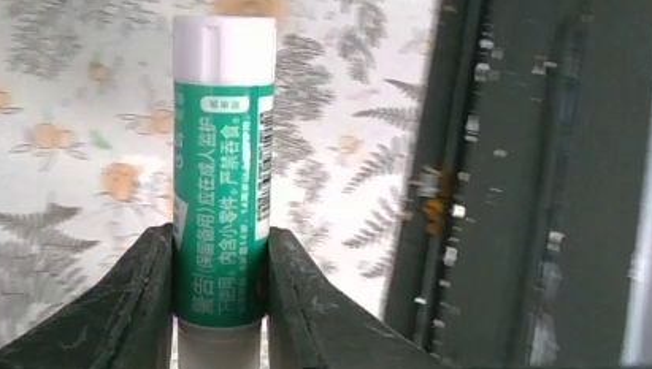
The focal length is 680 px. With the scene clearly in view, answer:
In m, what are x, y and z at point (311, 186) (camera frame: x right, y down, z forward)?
(-0.009, 0.001, 0.377)

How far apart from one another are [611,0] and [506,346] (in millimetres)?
221

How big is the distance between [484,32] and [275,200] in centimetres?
16.3

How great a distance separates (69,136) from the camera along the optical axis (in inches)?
13.18

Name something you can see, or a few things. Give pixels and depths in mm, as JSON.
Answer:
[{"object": "green glue stick", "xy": [221, 182], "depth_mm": 126}]

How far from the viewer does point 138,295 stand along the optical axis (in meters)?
0.099

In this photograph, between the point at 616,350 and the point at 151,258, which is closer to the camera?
the point at 151,258

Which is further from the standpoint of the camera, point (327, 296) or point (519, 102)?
point (519, 102)

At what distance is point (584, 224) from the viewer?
428 mm

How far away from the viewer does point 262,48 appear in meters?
0.124

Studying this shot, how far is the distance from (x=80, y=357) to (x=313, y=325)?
0.101 ft

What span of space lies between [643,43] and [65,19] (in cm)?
34.8

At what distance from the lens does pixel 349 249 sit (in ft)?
1.255

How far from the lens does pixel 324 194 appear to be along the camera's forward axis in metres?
0.379

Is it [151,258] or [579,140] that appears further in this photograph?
[579,140]

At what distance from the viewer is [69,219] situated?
0.333 meters

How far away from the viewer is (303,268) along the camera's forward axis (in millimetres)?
116

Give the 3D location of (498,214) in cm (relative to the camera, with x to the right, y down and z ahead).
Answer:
(9.8, 1.7, 41.2)
